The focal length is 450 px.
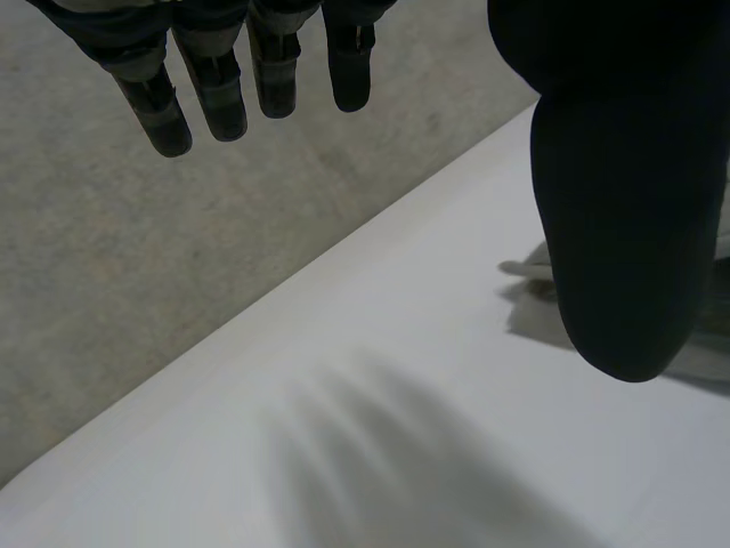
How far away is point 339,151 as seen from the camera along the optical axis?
2.175 ft

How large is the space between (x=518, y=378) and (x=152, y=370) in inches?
19.60

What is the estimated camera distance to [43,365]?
21.11 inches

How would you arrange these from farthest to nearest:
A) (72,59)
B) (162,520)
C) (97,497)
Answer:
(72,59)
(97,497)
(162,520)

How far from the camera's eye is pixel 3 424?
526 mm

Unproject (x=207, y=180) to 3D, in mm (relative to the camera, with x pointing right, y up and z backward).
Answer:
(-210, 128, -590)

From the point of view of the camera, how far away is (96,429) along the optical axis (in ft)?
1.715

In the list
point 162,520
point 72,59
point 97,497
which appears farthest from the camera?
point 72,59

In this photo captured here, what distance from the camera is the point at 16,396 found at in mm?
528

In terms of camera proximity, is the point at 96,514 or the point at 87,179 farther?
the point at 87,179

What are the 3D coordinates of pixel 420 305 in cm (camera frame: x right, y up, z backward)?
(4.7, -2.4, -38.7)

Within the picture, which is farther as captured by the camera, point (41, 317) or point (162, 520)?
point (41, 317)

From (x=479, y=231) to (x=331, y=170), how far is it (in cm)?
28.6

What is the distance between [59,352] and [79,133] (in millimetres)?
265

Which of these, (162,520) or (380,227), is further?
(380,227)

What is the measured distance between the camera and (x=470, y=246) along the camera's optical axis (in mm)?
439

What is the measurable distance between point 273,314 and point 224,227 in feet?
0.486

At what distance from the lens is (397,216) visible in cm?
63.9

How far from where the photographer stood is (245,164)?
23.96 inches

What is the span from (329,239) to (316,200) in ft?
0.197

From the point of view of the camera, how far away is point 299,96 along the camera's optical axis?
0.627 m

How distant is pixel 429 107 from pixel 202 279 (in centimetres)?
44.0

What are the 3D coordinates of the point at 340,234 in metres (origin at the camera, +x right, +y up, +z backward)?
(-0.039, 0.065, -0.678)
